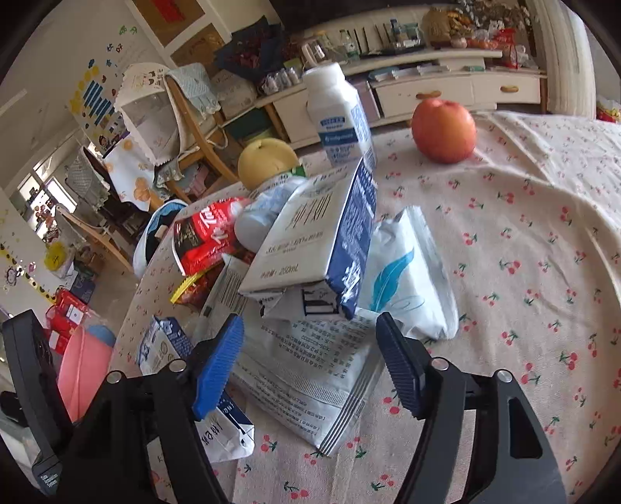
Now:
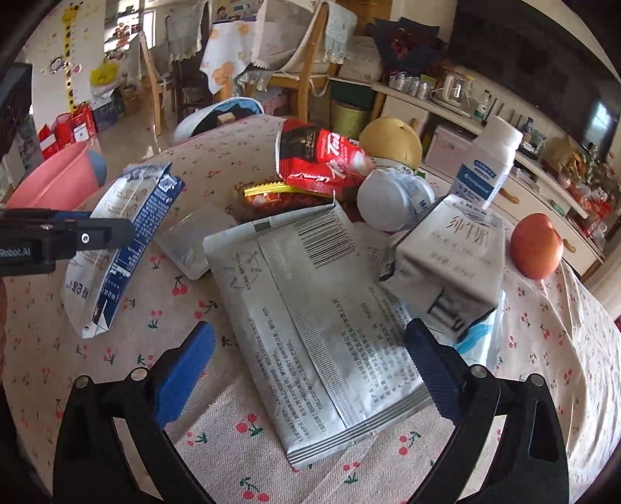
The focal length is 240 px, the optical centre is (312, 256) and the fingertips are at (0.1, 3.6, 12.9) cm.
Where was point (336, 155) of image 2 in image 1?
[215, 223]
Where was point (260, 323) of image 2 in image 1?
[239, 372]
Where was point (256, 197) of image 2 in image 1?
[182, 297]
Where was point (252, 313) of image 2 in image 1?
[232, 370]
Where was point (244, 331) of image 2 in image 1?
[236, 383]
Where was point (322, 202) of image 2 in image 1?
[223, 266]
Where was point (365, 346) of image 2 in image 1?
[298, 343]
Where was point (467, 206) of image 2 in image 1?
[321, 180]
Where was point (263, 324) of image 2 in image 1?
[241, 371]
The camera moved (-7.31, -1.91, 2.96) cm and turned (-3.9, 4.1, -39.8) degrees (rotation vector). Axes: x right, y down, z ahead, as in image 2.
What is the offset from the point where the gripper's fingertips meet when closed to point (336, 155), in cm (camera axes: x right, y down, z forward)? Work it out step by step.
Same point in image 1: (215, 223)
Lens distortion: small
Corrected for the turn = (215, 223) rotated by (3.9, -4.1, 39.8) degrees = (245, 143)
Disparity in x = 245 - 336 = -91 px
Pixels from centre = 245 - 312 = -67 px
Depth = (focal length * move right - pixels from centre * move ahead) / disparity = (240 * (-7.31) - (-67) * 2.96) / (-91) = (-1754.4 - (-198.32)) / (-91) = -1556.08 / (-91) = 17.1 cm
Right of the camera ≈ 1.9 cm
Down from the camera ≈ -7.7 cm
Offset = (right, down, depth) - fingertips = (1.9, -7.7, 17.1) - (0.1, 3.6, 12.9) = (1.8, -11.3, 4.2) cm
Between the fingers? no
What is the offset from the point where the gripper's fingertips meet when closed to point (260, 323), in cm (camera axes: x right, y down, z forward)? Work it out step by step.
Same point in image 1: (239, 372)
Lens distortion: too large to triangulate
Depth by eye ≈ 11.7 cm
Right of the camera = (x - centre x) * depth / focal length = (260 - 312) * 11.7 / 240 = -2.5 cm
Down from the camera = (y - centre y) * depth / focal length = (323 - 256) * 11.7 / 240 = 3.3 cm
Offset = (right, down, depth) - fingertips = (-2.5, 3.3, 11.7) - (0.1, 3.6, 12.9) = (-2.6, -0.3, -1.2) cm
Between the fingers? maybe
